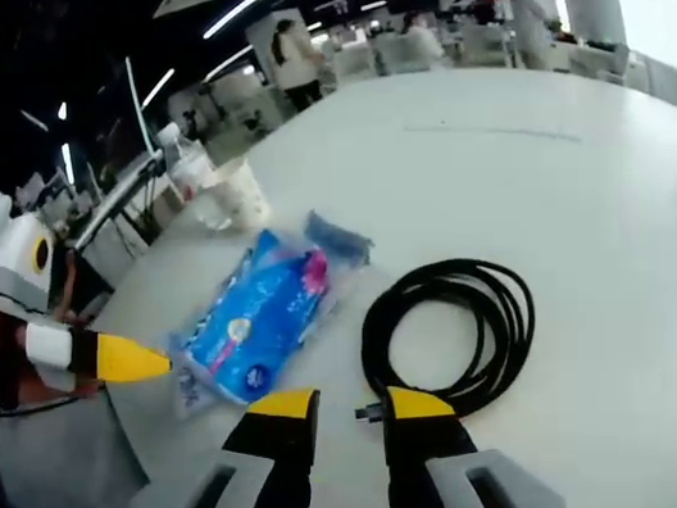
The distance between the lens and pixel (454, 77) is 62.8 cm.
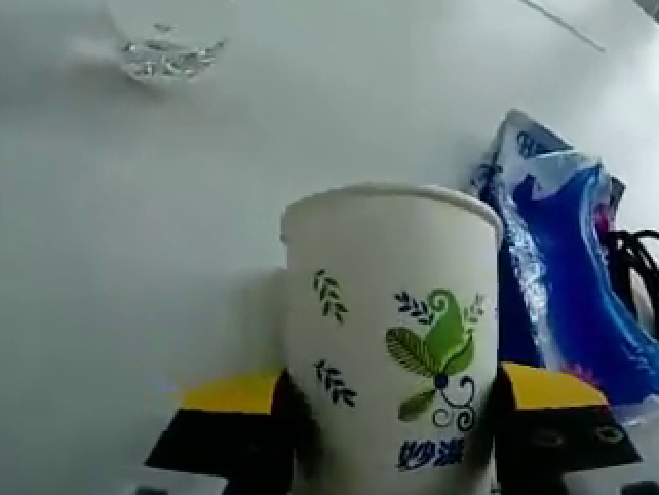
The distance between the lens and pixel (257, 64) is 19.8 cm.
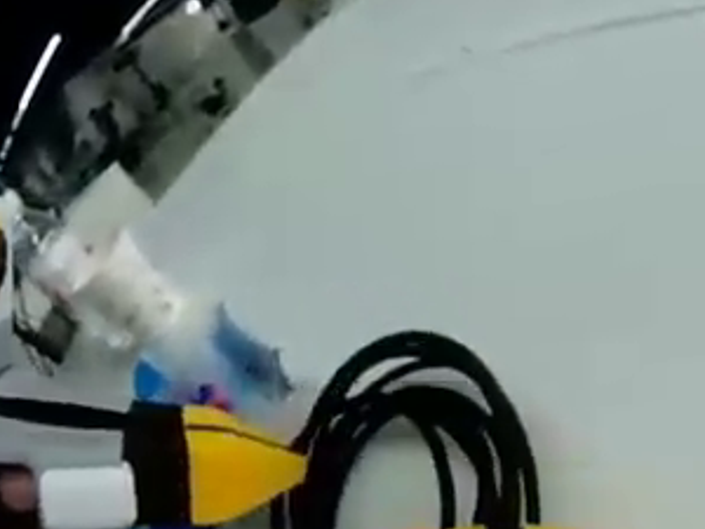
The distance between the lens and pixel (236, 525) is 20.1 cm.
